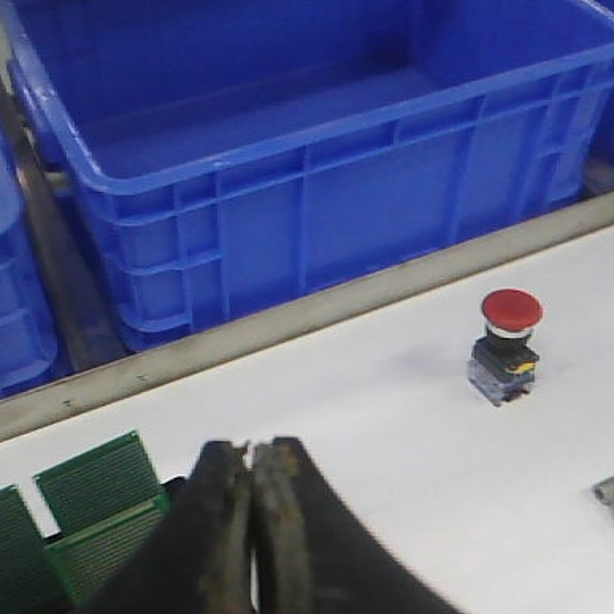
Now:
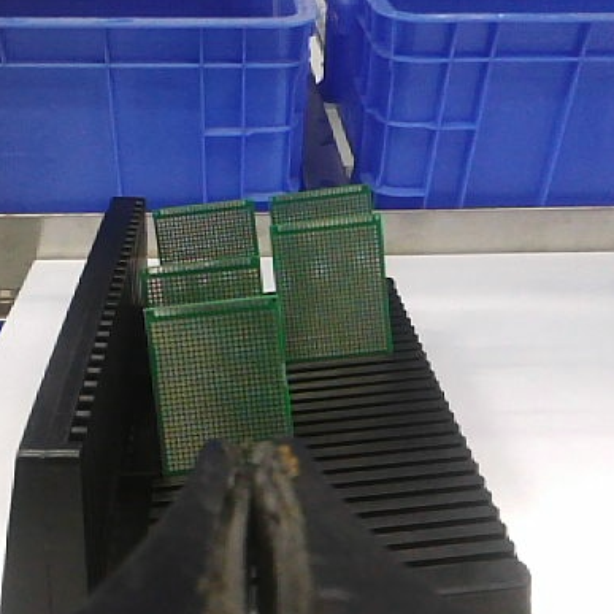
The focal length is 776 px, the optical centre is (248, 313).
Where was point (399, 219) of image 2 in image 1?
[170, 352]
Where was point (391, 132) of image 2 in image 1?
[136, 278]
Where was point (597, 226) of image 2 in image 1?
[356, 293]
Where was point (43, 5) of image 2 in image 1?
out of view
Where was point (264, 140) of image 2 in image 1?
[1, 329]
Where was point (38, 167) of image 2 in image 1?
out of view
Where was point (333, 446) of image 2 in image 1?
out of view
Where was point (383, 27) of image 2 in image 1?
[97, 194]
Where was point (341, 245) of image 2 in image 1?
[122, 535]
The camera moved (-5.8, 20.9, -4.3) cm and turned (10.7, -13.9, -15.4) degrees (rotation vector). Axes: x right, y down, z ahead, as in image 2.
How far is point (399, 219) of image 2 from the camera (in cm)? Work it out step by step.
Match in image 1: (170, 352)
Lens distortion: small
Corrected for the turn = (170, 352) rotated by (-10.7, 13.9, 15.4) degrees = (330, 502)
Disparity in y = 502 − 219 = 283 px
Pixels from centre = 502 − 313 = 189 px
Depth = (focal length × move down − pixels from centre × move ahead) ÷ disparity = (776 × 20.9 − 189 × (-4.3)) ÷ 283 = (16218.4 − (-812.7)) ÷ 283 = 17031.1 ÷ 283 = 60.2 cm
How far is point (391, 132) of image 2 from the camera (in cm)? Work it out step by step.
Match in image 1: (136, 278)
Lens distortion: small
Corrected for the turn = (136, 278) rotated by (-10.7, 13.9, 15.4) degrees = (317, 419)
Disparity in y = 419 − 132 = 287 px
Pixels from centre = 419 − 313 = 106 px
Depth = (focal length × move down − pixels from centre × move ahead) ÷ disparity = (776 × 20.9 − 106 × (-4.3)) ÷ 287 = (16218.4 − (-455.8)) ÷ 287 = 16674.2 ÷ 287 = 58.1 cm
